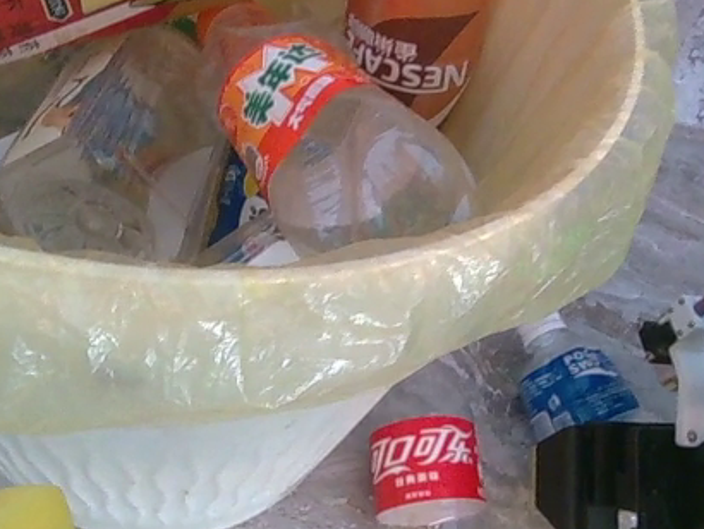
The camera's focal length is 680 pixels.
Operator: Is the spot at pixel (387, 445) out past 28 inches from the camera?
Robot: No
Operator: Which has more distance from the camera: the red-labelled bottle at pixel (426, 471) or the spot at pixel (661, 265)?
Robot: spot at pixel (661, 265)
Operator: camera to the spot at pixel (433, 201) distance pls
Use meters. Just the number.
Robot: 0.201
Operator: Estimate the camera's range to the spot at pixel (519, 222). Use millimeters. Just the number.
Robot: 138
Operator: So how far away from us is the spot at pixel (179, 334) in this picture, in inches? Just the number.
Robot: 4.5
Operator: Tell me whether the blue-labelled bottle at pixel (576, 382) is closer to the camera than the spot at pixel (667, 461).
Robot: No
